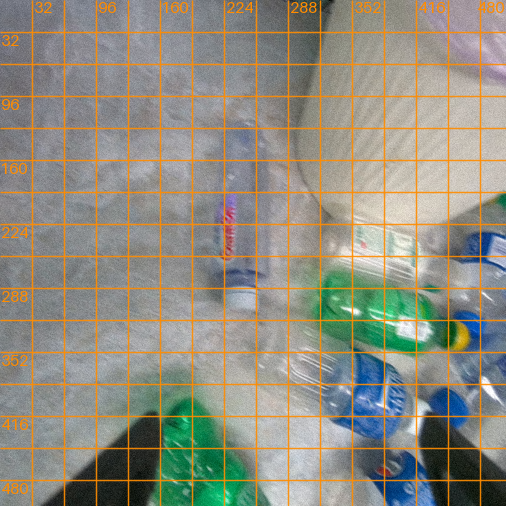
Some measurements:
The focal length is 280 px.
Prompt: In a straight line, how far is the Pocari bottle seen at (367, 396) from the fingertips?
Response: 6.3 in

